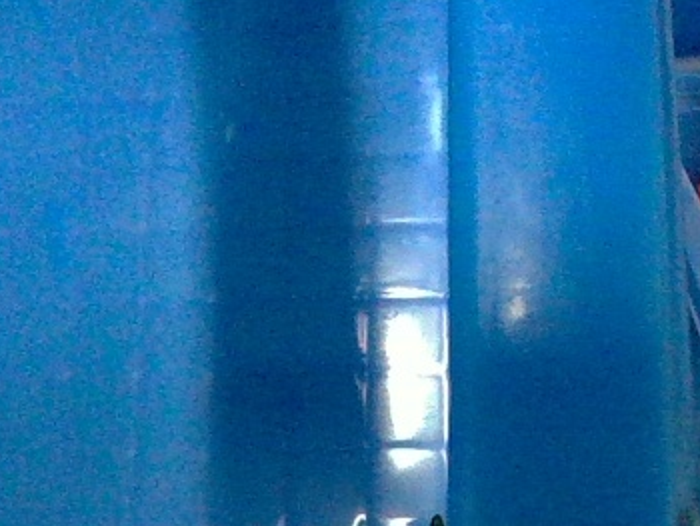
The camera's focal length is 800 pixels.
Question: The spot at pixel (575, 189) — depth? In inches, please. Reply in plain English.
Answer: Relative to the camera, the spot at pixel (575, 189) sits at a depth of 2.5 inches.

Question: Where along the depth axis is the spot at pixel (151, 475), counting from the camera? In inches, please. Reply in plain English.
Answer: From where the picture was taken, the spot at pixel (151, 475) is about 8.3 inches away.

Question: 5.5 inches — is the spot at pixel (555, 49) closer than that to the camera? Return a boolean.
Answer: true

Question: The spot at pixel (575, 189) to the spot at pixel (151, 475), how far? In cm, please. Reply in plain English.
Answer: Straight-line distance, the spot at pixel (575, 189) to the spot at pixel (151, 475): 17.5 centimetres.

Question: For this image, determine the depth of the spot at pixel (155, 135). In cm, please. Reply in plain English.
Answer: Measured from the camera, the spot at pixel (155, 135) is 23.8 centimetres away.

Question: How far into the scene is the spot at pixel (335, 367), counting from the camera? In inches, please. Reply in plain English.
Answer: The spot at pixel (335, 367) appears at a camera distance of 8.5 inches.

